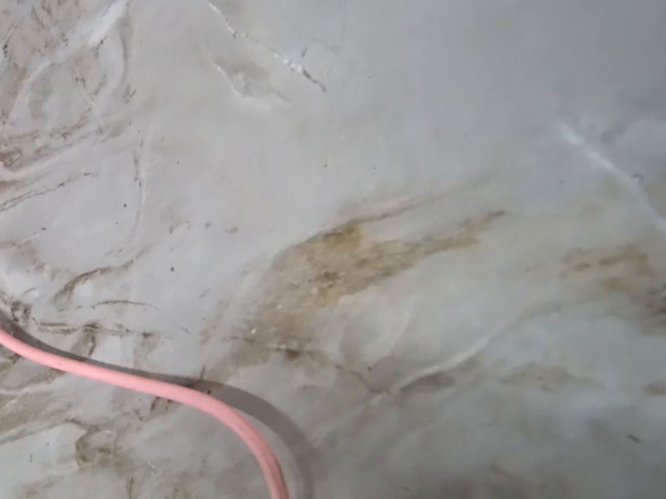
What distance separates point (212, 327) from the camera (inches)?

Depth: 6.6 in.

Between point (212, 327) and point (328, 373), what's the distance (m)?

Somewhere around 0.037 m.

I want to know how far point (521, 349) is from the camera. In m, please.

Close to 0.143 m.

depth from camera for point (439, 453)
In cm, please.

Estimated at 13.7 cm.

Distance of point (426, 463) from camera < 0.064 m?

No.

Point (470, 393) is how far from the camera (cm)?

14.1 cm.

